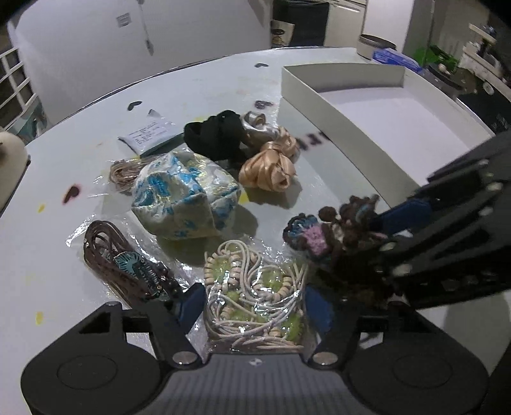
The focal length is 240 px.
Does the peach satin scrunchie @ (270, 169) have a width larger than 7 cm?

no

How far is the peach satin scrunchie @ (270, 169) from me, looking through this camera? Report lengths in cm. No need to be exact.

Roughly 20 cm from the viewpoint.

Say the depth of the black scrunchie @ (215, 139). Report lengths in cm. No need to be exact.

21 cm.

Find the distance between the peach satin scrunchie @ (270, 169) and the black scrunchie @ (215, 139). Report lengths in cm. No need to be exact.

I'd say 6 cm.

